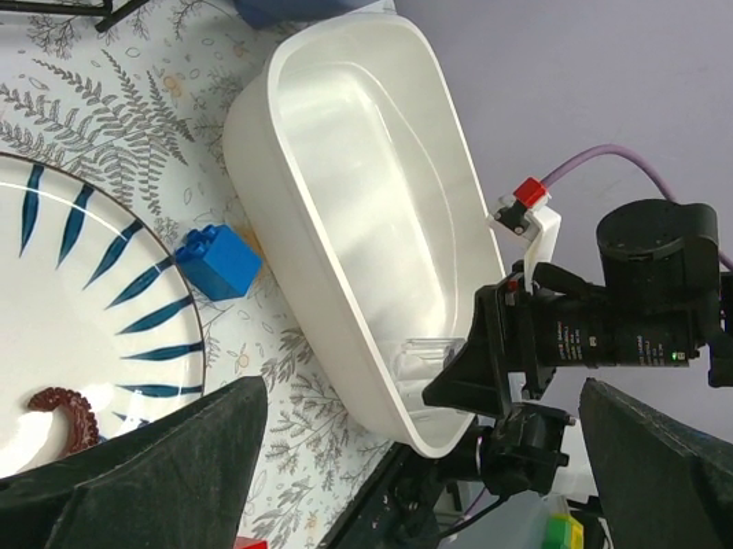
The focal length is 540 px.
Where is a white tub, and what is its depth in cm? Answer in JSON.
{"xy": [349, 162], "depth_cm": 52.1}
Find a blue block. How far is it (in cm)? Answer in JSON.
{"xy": [214, 258], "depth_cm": 34.0}
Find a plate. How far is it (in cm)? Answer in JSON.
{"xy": [99, 320], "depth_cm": 29.8}
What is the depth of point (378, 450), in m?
0.53
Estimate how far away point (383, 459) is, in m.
0.54
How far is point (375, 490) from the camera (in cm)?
51.8
